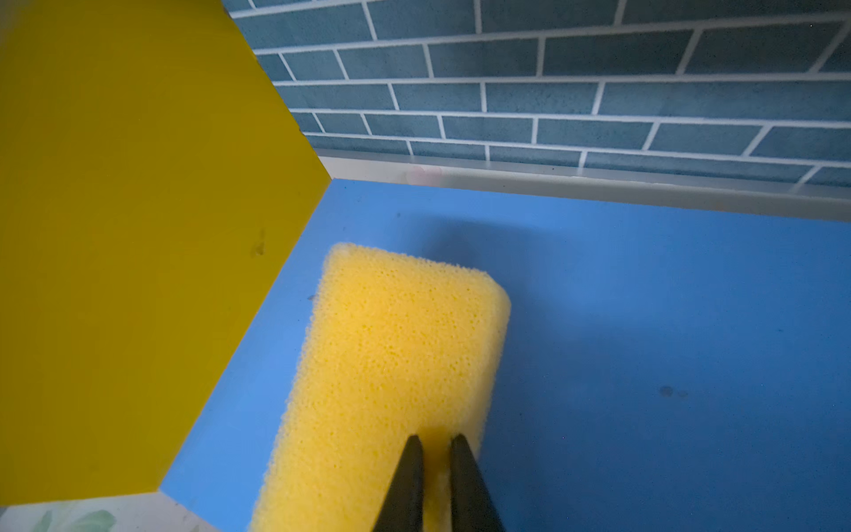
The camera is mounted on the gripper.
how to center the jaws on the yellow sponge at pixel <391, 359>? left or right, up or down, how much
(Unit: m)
The horizontal and vertical correction to target the yellow sponge at pixel <391, 359> is 0.013 m to the left and 0.016 m up.
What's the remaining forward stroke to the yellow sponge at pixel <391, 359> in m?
The remaining forward travel before the fingers are even with the yellow sponge at pixel <391, 359> is 0.020 m.
